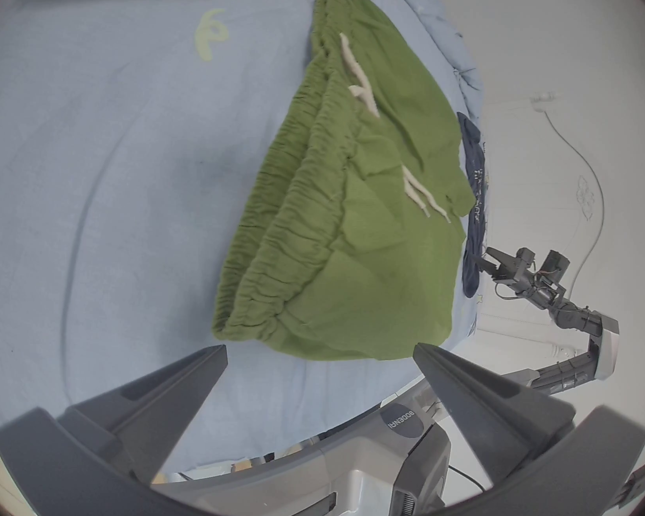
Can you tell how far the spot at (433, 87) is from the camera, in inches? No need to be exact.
About 9 in from the camera.

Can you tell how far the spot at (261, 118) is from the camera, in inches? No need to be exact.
About 4 in from the camera.

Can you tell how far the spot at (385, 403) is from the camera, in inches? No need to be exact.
About 11 in from the camera.

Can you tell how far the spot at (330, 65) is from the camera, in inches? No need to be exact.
About 4 in from the camera.

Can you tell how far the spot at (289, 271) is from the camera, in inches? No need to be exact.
About 4 in from the camera.

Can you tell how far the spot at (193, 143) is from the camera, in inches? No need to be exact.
About 3 in from the camera.

